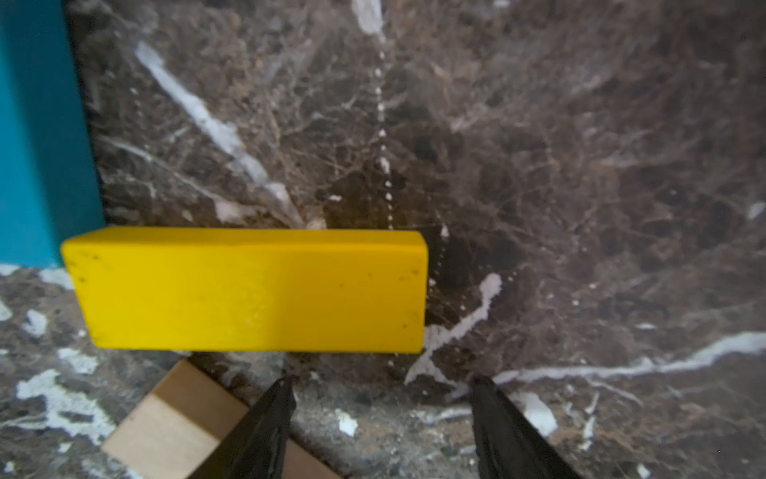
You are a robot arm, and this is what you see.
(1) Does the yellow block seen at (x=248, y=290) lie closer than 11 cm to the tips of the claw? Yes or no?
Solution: yes
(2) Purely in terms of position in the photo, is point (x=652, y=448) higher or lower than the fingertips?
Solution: In the photo, point (x=652, y=448) appears lower than the fingertips.
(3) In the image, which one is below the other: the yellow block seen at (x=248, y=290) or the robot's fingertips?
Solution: In the image, the robot's fingertips are below the yellow block seen at (x=248, y=290).
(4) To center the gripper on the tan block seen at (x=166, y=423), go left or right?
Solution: Left, judging by the image.
